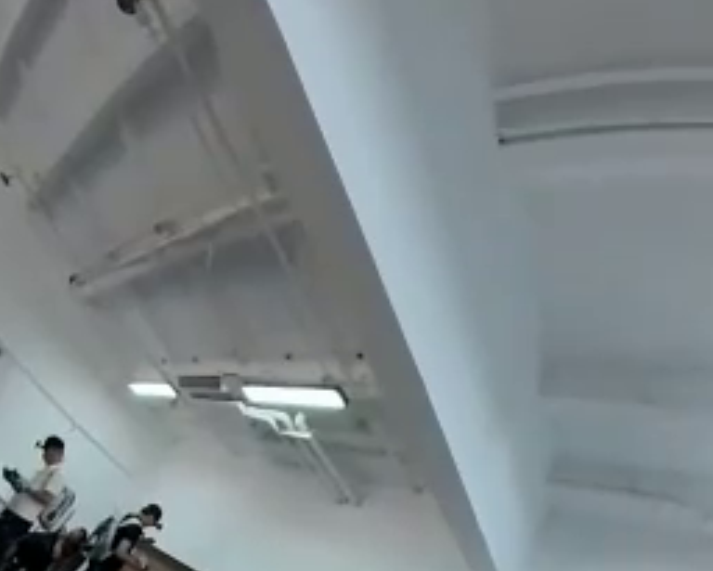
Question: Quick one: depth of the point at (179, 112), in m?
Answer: 3.428 m.

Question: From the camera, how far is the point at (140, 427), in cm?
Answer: 607.1 cm.

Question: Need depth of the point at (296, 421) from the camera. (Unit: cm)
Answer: 352.7 cm.

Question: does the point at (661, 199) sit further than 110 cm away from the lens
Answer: Yes.

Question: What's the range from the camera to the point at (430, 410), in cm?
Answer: 150.5 cm.

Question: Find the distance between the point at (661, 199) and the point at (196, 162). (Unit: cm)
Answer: 326.6 cm.

